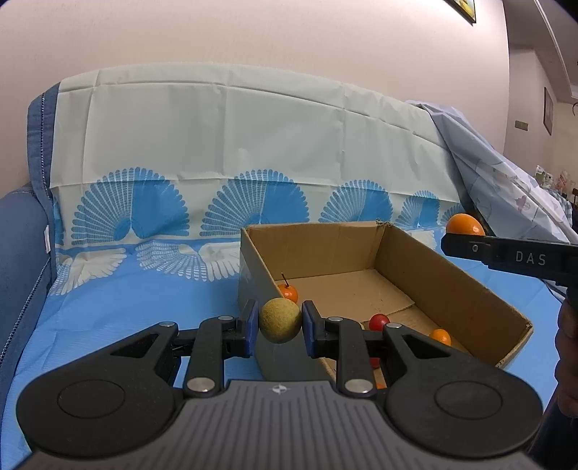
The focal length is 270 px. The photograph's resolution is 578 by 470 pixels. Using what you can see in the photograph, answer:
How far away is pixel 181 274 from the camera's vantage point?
18.60 inches

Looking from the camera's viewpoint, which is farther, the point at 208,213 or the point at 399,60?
the point at 399,60

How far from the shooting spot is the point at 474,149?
0.80 metres

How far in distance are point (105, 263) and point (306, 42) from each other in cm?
83.8

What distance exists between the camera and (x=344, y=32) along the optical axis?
705 millimetres

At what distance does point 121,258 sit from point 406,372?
0.58 meters

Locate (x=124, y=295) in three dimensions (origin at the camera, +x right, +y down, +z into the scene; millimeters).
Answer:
(-268, 90, 397)

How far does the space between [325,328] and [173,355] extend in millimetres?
61

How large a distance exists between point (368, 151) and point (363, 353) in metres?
0.75

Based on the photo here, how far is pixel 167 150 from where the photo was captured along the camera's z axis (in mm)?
512

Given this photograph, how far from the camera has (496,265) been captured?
0.13 m

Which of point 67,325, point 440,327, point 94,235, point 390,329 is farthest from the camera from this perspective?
point 94,235

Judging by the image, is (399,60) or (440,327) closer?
(440,327)

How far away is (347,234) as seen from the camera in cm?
46.7

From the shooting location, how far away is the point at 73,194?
0.43 metres

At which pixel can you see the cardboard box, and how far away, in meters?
(447, 285), 0.364 meters

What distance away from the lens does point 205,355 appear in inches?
2.92

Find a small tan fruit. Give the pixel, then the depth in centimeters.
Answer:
(280, 320), 13.4 centimeters

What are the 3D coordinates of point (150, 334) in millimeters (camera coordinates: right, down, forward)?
(-47, 33, 84)
